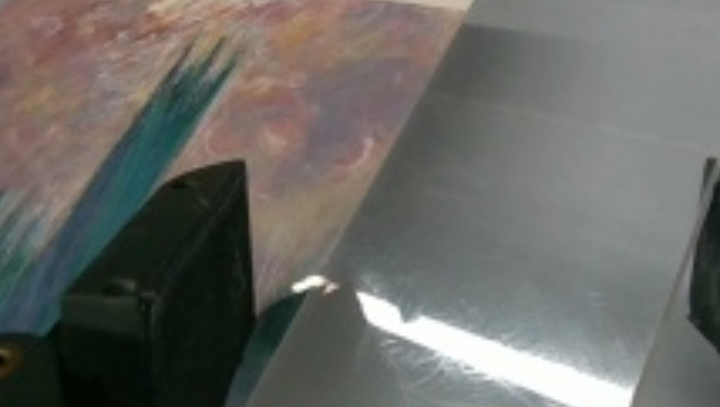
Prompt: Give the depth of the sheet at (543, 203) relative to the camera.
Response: 11.8 cm.

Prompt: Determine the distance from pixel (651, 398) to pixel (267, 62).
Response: 8.6 cm.

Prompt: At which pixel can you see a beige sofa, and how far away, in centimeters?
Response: I don't see any beige sofa in this image.

